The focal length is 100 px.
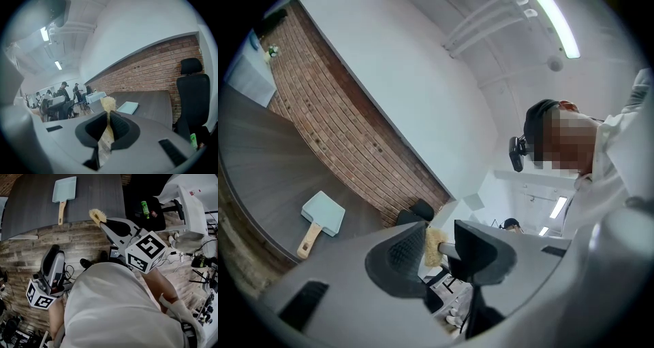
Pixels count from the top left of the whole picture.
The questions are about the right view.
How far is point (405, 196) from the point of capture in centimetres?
106.2

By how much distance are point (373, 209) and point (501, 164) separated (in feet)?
5.84

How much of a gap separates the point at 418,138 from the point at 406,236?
0.93 metres

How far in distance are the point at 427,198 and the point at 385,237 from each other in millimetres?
1196

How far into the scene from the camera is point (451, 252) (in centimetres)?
18.1

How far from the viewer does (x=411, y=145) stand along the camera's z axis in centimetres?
90.4

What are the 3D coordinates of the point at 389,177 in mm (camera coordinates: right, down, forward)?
(-457, 55, 941)

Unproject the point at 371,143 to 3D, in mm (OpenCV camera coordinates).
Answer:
(-578, -259, 809)

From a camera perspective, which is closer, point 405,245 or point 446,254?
point 405,245

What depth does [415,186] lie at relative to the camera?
1.12m

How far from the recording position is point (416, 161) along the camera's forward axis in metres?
1.09

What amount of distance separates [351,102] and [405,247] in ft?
3.72

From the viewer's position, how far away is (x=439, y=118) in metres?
1.02

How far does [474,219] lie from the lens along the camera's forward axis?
1.54m

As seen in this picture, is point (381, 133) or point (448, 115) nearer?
point (381, 133)

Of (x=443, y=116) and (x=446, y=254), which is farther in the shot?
(x=443, y=116)

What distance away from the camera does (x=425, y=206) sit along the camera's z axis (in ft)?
3.68

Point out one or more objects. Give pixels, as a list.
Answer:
- pan [323,212]
